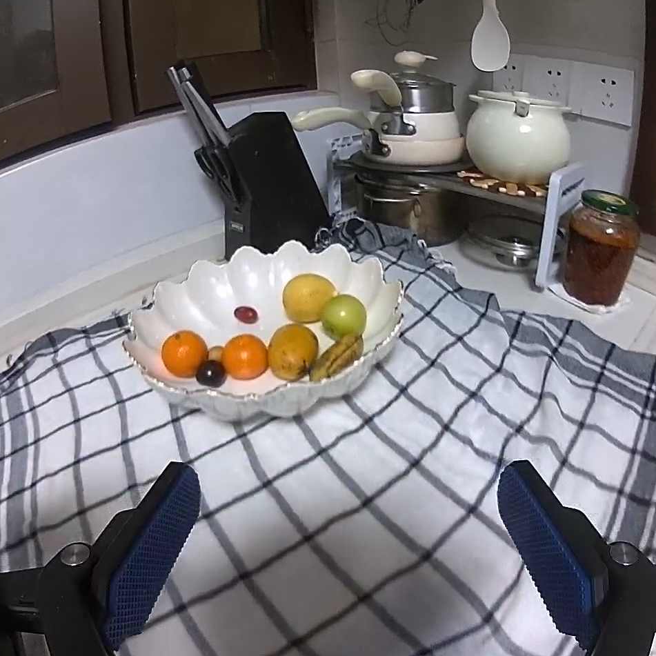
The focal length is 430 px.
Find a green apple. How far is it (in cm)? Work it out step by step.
Position in the image: (343, 313)
Opposite edges: (321, 321), (366, 310)
Size in the image = sqrt((366 - 321)**2 + (321 - 310)**2) = 46 px
Physical size ~ 4.7 cm
Distance from the camera = focal length * physical size / size in the image = 430 * 4.7 / 46 = 43.9 cm
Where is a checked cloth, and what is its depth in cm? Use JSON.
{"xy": [348, 609], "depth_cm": 23.7}
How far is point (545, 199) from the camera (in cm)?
50.2
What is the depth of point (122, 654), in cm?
19.8
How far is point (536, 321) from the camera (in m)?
0.46
